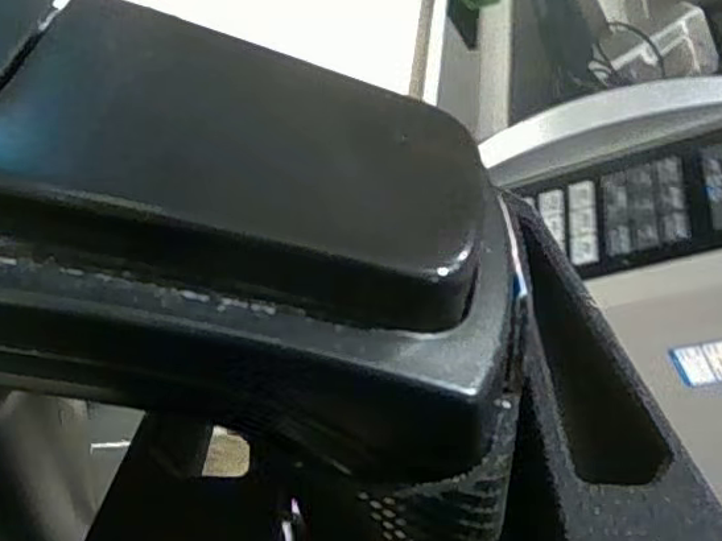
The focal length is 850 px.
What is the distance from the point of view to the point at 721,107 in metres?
0.53

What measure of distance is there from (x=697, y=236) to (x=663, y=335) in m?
0.07

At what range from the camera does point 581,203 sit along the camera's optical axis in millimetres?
562

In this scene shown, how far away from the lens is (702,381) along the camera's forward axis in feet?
1.89

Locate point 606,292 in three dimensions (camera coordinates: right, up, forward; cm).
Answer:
(14.5, -1.3, 52.1)

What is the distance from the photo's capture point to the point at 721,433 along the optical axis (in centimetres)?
63.0

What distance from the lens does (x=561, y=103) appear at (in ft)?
2.08

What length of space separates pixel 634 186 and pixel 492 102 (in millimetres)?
183

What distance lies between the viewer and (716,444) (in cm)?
64.2

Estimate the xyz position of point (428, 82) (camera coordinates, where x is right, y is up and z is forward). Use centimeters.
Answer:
(5.8, 16.4, 75.3)

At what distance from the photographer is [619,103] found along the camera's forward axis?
0.56 meters

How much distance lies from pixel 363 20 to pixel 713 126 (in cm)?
32.0

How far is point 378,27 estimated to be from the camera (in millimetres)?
760

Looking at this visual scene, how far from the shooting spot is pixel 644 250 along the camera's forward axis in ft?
1.68

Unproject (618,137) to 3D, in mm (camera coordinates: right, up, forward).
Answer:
(166, 86, 564)
